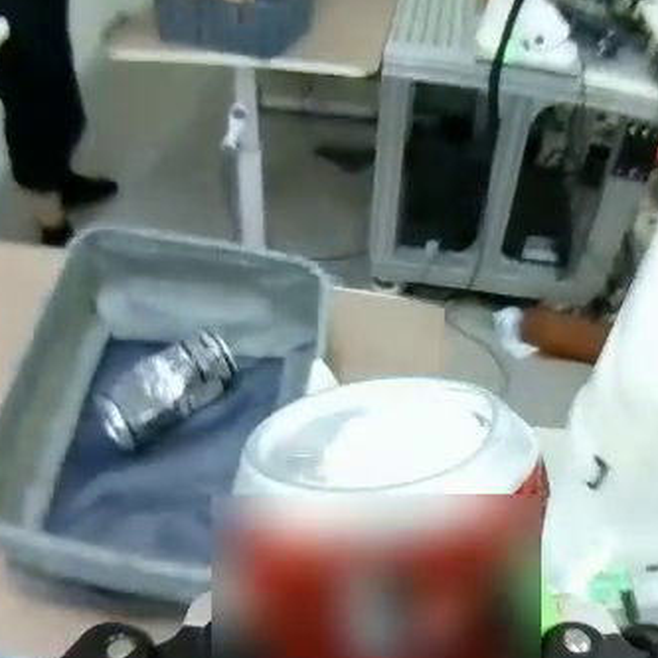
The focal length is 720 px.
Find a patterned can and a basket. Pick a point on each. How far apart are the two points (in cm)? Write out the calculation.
Patterned can: at (166, 390), depth: about 56.0 cm
Basket: at (44, 419), depth: about 54.2 cm
Offset in the image plane: about 10.3 cm
Depth offset = 56.0 - 54.2 = 1.8 cm
Total distance = sqrt(offset in the image plane^2 + depth offset^2) = sqrt(10.3^2 + 1.8^2) = 10.5 cm
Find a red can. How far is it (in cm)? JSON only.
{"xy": [388, 589], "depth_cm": 8.8}
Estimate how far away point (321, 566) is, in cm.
9.0
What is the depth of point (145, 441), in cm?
56.4
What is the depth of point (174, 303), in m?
0.63
